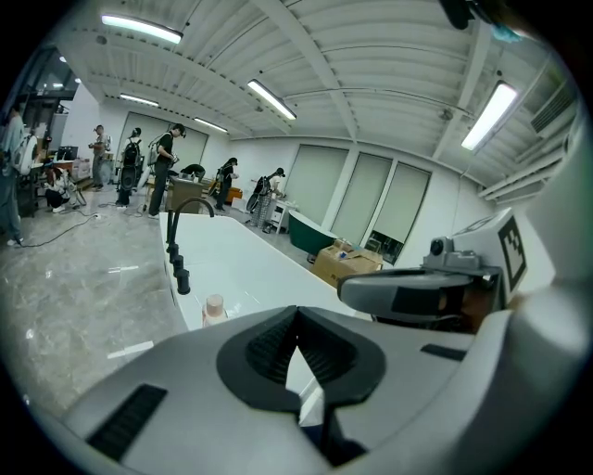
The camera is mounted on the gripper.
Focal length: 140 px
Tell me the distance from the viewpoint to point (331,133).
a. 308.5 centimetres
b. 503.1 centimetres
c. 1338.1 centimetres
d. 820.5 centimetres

a.

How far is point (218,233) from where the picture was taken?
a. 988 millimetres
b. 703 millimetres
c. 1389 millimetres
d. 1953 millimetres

c.

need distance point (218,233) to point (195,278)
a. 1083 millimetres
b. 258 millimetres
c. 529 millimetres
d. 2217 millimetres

c.

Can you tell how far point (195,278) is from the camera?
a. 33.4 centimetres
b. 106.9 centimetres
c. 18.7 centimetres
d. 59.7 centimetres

b.

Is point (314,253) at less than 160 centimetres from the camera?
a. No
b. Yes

a.

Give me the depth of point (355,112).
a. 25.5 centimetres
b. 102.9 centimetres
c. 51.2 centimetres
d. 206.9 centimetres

d.

